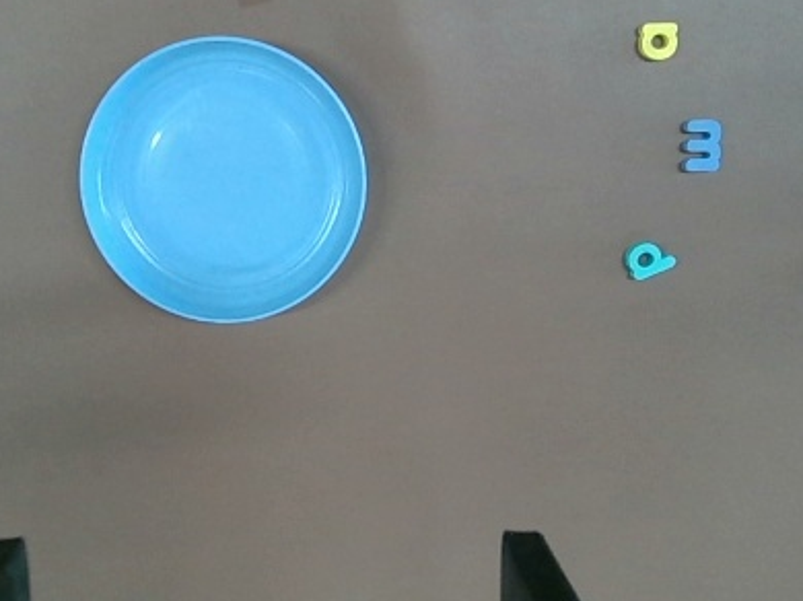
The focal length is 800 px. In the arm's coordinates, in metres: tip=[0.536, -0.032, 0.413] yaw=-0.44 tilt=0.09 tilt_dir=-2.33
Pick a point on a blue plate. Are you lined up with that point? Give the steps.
Blue plate: at (223, 171)
Spot straight below the gripper: (321, 233)
Error right in the picture ≈ -0.070 m
Error up in the picture ≈ 0.045 m
Picture right, in the arm's axes = (cos(yaw), sin(yaw)) = (cos(-0.44), sin(-0.44)) = (0.905, -0.426)
Picture up, in the arm's axes = (-sin(yaw), cos(yaw)) = (0.426, 0.905)
Move = error right × picture right + error up × picture up = -0.070 × (0.905, -0.426) + 0.045 × (0.426, 0.905) = (-0.044, 0.071) m
Target = tip + move = (0.536, -0.032) + (-0.044, 0.071) = (0.492, 0.039) m
Distance to move = √((-0.044)² + 0.071²) = 0.084 m
Lined up (within 0.02 m)? 0.084 ≥ 0.02, so no
